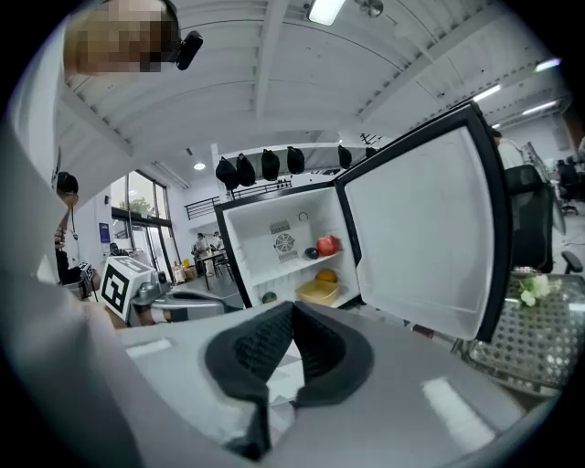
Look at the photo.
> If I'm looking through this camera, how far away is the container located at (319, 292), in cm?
about 56.6cm
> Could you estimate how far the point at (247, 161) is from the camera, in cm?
about 102.4cm
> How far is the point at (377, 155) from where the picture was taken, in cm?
about 27.8cm
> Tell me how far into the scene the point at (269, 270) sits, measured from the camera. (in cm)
about 60.2cm
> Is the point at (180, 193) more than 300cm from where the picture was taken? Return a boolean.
true
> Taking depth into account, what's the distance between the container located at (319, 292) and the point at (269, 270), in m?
about 0.242m
